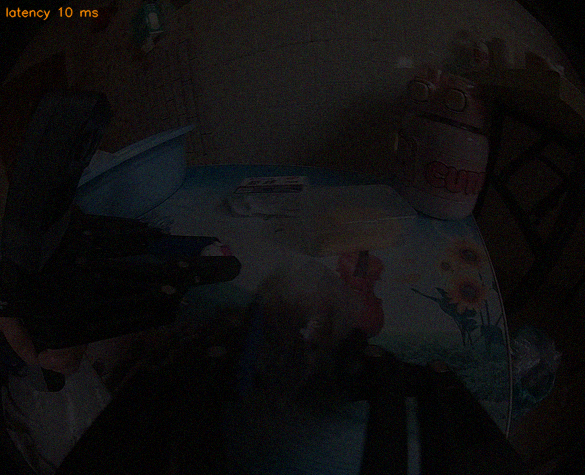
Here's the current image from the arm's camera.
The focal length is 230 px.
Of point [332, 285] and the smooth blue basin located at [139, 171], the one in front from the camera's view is point [332, 285].
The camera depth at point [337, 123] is 65.0cm.
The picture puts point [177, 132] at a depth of 23.3cm.
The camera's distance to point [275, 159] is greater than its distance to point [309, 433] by 76.0cm.
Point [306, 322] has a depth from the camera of 11.4cm.
